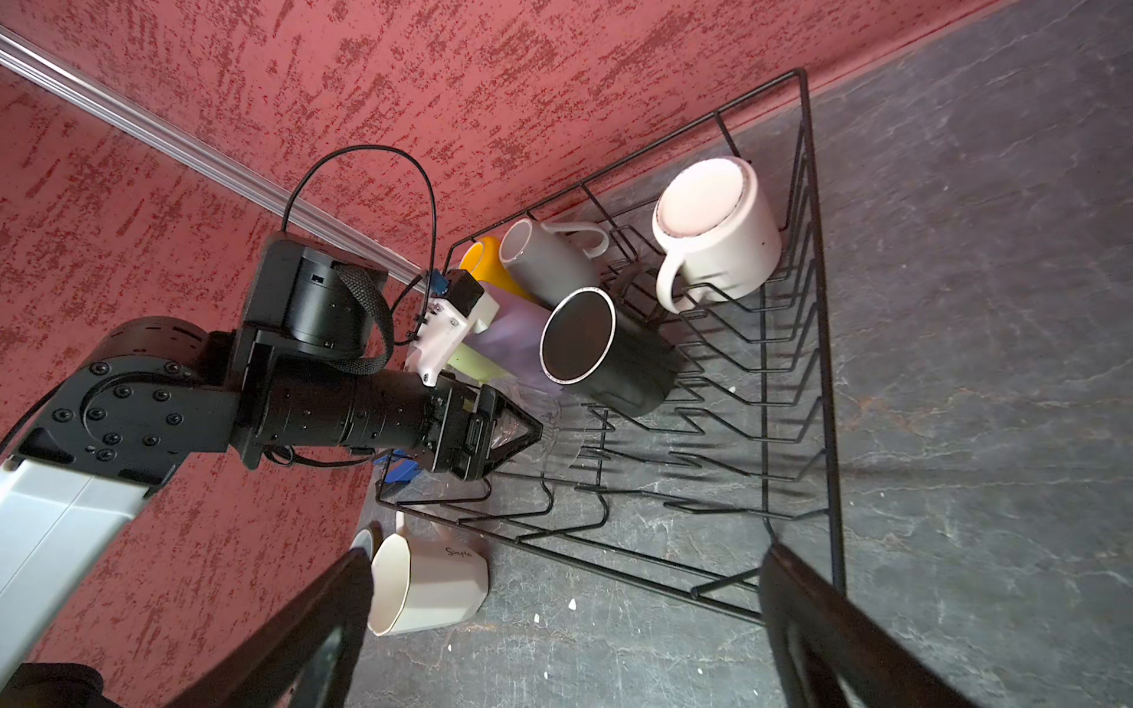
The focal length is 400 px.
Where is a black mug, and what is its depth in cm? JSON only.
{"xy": [603, 355], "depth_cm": 29.1}
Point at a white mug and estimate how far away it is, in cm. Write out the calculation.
Location: (717, 237)
Opposite edges: (693, 165), (725, 293)
Size in the image = √((725 − 693)² + (293 − 165)²) = 132 px
True size ≈ 10.0 cm
Depth = focal length × true size ÷ size in the image = 400 × 10.0 ÷ 132 = 30.3 cm
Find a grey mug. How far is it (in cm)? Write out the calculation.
Location: (549, 266)
Opposite edges: (500, 260), (593, 266)
Size in the image = √((593 − 500)² + (266 − 260)²) = 93 px
True size ≈ 10.6 cm
Depth = focal length × true size ÷ size in the image = 400 × 10.6 ÷ 93 = 45.6 cm
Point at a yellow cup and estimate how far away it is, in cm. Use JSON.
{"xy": [481, 264], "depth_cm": 47.4}
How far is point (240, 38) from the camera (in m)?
0.47
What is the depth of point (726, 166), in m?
0.30
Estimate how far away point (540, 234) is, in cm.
41.7
